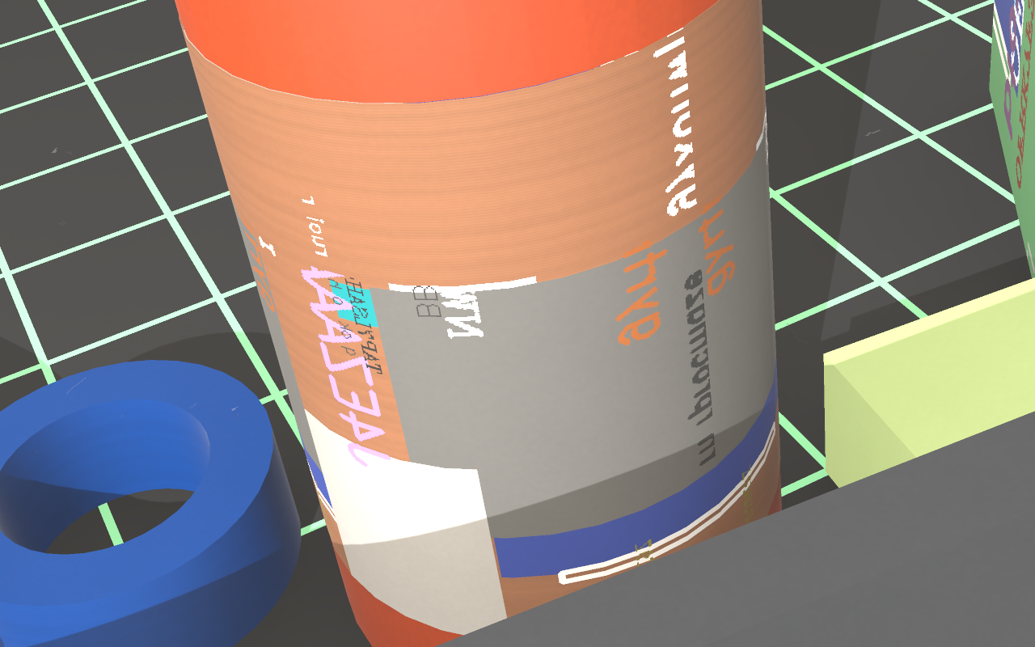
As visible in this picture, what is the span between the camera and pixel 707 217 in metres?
0.175

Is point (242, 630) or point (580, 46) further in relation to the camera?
point (242, 630)

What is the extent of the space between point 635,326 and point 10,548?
0.100 meters

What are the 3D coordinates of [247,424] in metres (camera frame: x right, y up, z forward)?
(-0.040, -0.015, 0.237)

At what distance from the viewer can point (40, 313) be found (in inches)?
11.78

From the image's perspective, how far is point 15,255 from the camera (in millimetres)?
316

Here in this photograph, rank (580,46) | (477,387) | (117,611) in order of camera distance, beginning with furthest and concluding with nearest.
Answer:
(117,611)
(477,387)
(580,46)

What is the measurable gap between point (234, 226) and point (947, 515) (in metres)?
0.208

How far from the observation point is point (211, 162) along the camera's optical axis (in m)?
0.334

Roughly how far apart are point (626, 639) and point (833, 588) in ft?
0.055

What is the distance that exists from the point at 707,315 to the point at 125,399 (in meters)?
0.104

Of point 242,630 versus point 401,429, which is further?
point 242,630

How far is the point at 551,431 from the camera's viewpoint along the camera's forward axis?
0.181m

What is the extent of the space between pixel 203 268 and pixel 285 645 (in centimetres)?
9.8

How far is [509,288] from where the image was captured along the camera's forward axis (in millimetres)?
168

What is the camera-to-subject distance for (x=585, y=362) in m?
0.176

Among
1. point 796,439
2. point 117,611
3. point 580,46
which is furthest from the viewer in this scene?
point 796,439

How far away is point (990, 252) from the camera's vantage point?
27.6cm

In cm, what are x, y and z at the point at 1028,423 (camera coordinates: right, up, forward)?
(4.3, -0.8, 13.6)

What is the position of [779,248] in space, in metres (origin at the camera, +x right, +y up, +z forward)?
(0.046, 0.013, 0.285)

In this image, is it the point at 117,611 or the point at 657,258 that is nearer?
the point at 657,258

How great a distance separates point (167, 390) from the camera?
24.5 centimetres

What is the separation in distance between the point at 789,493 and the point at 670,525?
0.155 ft
